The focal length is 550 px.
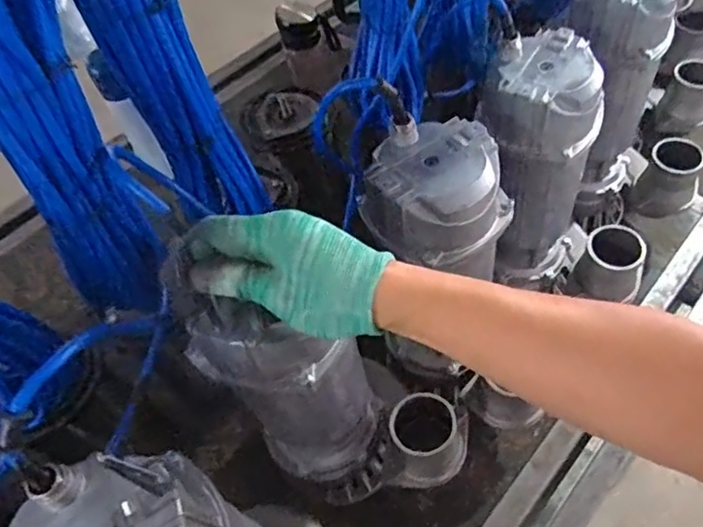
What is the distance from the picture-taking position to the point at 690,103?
876 millimetres

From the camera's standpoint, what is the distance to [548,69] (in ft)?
1.833

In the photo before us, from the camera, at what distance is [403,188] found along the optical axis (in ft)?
1.578

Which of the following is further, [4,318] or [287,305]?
[4,318]

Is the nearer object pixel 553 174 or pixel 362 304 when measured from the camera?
pixel 362 304

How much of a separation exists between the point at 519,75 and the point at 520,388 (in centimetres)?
33.9

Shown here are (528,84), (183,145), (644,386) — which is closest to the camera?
(644,386)

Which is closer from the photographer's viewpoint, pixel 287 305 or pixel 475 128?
pixel 287 305

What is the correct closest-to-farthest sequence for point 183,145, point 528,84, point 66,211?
point 66,211 < point 183,145 < point 528,84

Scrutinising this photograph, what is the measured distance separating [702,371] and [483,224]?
0.775ft

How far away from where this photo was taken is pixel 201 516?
0.365m

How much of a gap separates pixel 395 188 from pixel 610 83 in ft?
1.300

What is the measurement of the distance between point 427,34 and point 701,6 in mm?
822

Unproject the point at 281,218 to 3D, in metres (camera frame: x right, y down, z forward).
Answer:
(-0.041, -0.027, 0.364)

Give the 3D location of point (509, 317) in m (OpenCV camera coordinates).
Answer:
(0.106, 0.036, 0.354)

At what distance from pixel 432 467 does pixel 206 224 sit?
1.323ft

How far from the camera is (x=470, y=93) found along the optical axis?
0.622 m

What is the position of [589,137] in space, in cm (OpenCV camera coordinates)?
(26.3, -13.7, 59.0)

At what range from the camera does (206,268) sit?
0.373m

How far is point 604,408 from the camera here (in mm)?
350

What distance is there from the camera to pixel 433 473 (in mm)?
610

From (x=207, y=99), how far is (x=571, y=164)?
0.377m

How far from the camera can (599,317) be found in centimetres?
34.5
